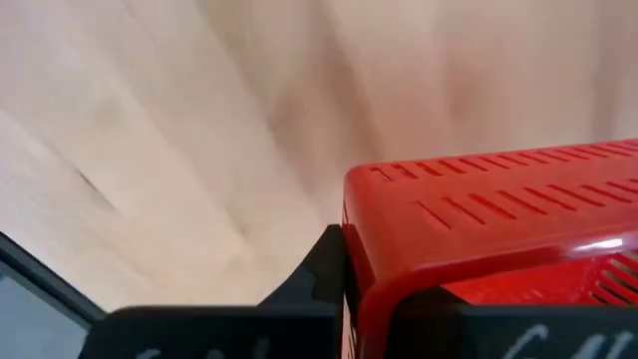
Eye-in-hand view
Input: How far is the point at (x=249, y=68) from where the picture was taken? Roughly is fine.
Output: Roughly 14cm from the viewpoint.
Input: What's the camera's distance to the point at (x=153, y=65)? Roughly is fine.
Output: 14cm from the camera.
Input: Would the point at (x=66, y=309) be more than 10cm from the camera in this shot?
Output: yes
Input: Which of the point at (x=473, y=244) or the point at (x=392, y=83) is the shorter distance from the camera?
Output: The point at (x=473, y=244) is closer.
